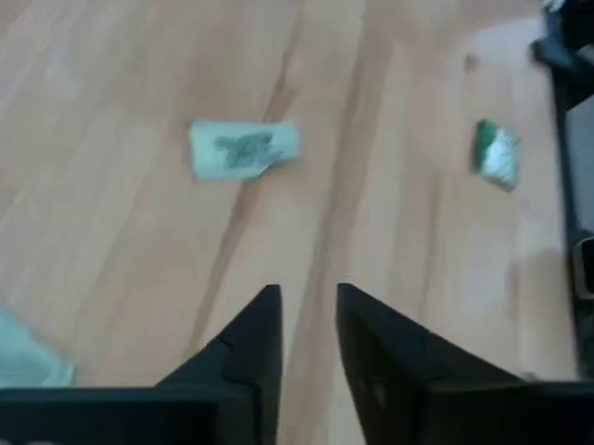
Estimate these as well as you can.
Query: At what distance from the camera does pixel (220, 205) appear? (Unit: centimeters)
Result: 20.7 cm
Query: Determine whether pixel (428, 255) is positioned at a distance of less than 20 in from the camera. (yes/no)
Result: yes
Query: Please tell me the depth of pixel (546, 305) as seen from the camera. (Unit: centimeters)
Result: 27.3 cm
